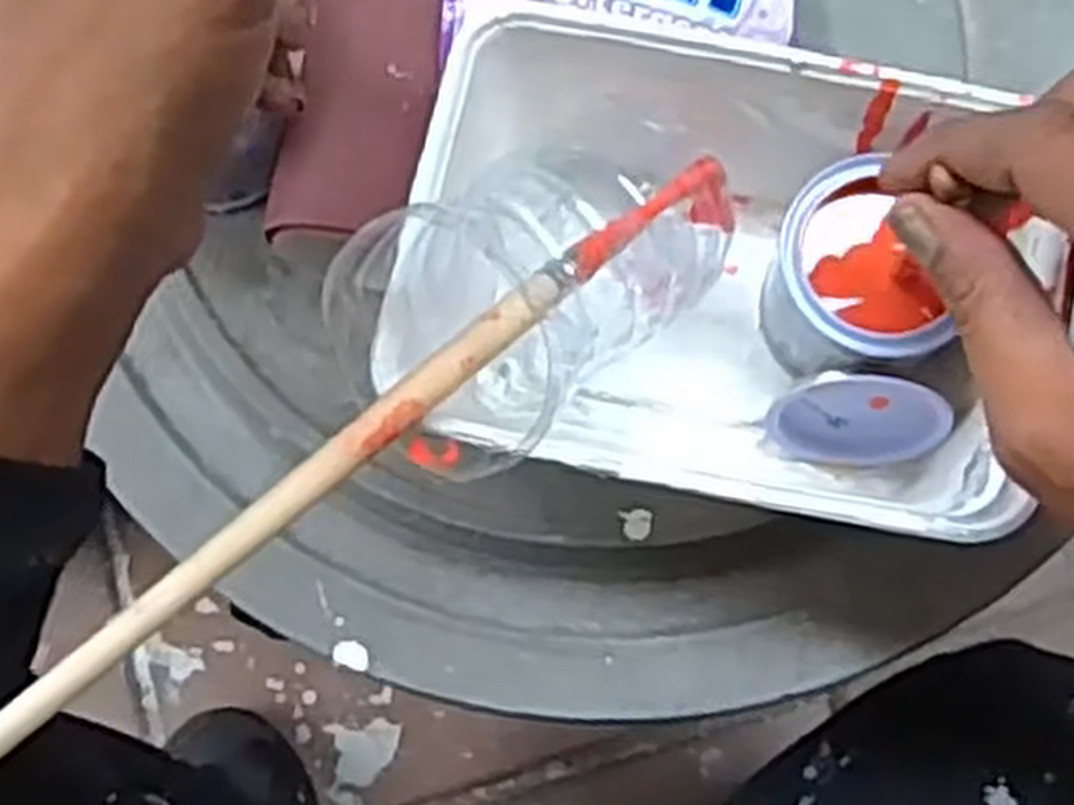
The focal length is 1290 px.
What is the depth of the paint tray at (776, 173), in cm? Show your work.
Edge pixels: (436, 99), (1014, 99)
Physical size ~ 16.6 cm
Size in the image = 1014 - 436 = 578 px
Distance from the camera = focal length * physical size / size in the image = 1290 * 16.6 / 578 = 37.0 cm
